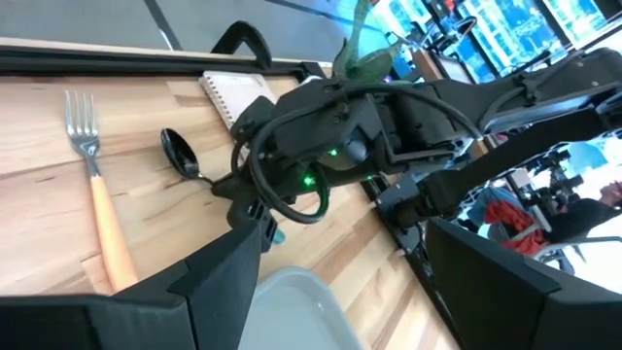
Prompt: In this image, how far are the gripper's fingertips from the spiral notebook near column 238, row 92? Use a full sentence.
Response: From the fingertips, the distance to the spiral notebook near column 238, row 92 comes to 419mm.

